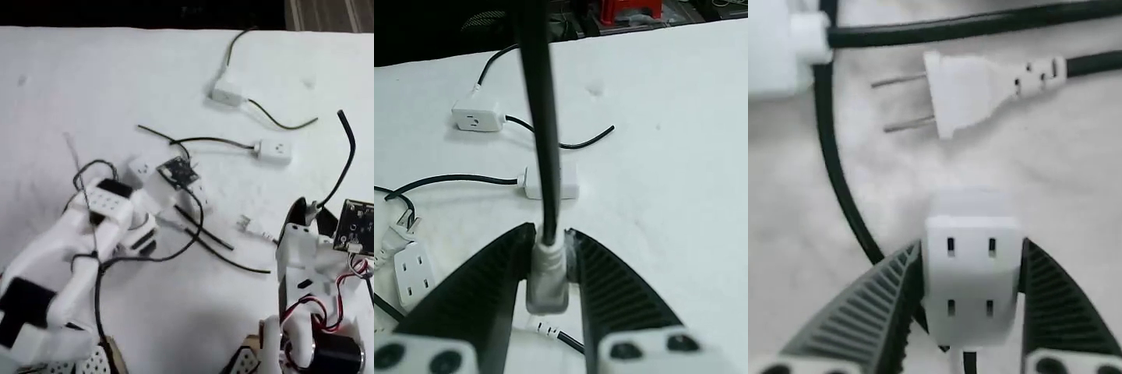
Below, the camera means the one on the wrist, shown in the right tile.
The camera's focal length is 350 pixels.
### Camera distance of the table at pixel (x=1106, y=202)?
12.0 cm

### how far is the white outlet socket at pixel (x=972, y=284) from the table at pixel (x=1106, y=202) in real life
5.4 cm

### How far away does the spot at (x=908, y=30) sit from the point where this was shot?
9.7 cm

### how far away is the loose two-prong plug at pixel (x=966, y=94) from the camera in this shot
10.4 cm

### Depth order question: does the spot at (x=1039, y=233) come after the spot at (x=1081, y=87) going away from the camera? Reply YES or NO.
YES

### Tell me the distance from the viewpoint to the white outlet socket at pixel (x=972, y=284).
10.9 cm

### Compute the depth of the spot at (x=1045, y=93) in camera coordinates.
10.6 cm

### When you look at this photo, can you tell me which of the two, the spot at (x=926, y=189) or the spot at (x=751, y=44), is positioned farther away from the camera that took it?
the spot at (x=926, y=189)

